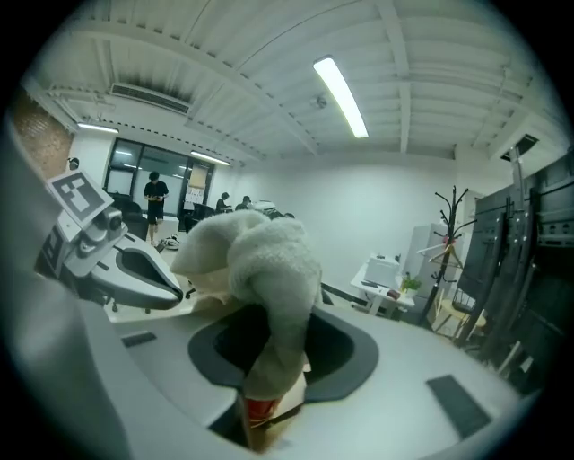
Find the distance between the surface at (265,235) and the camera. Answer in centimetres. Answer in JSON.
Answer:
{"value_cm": 7.1}
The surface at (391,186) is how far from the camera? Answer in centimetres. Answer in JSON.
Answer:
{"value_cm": 176.0}
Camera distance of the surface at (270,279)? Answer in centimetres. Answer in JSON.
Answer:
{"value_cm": 6.6}
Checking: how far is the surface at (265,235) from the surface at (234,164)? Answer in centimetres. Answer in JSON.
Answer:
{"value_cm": 527.4}
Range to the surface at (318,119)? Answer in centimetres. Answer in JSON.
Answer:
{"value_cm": 182.3}
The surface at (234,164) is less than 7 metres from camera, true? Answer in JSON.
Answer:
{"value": true}
